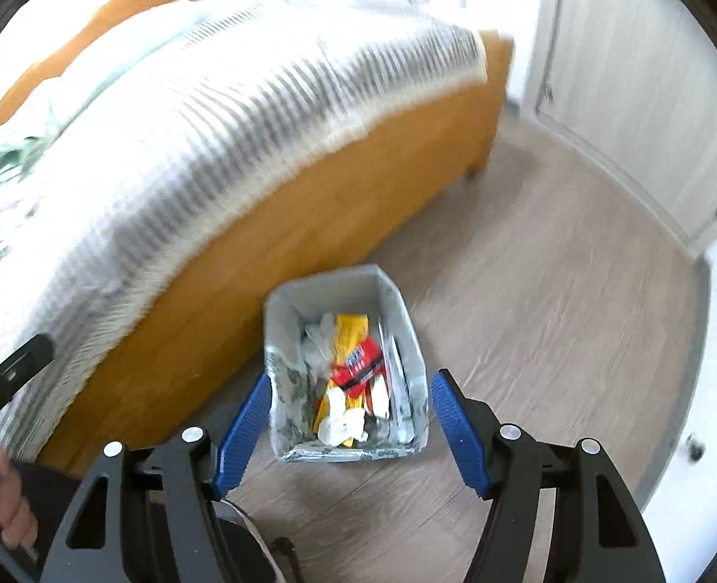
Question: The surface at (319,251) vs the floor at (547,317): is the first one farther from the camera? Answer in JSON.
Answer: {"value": false}

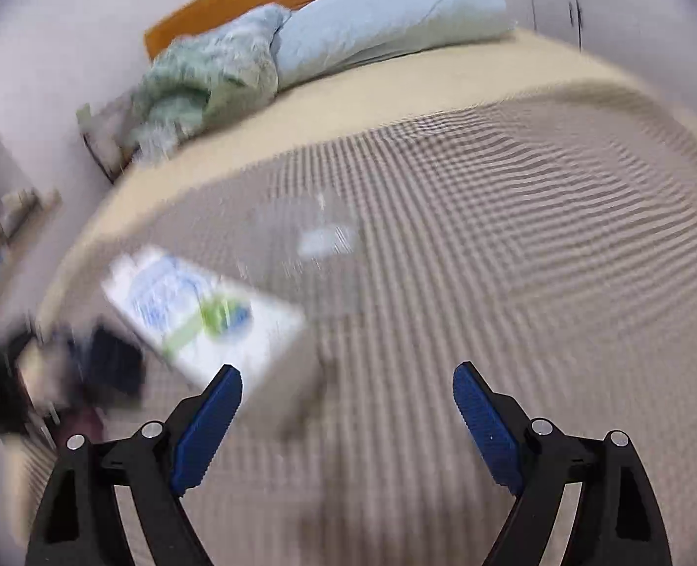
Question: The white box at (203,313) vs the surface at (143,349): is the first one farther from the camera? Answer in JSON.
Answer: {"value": false}

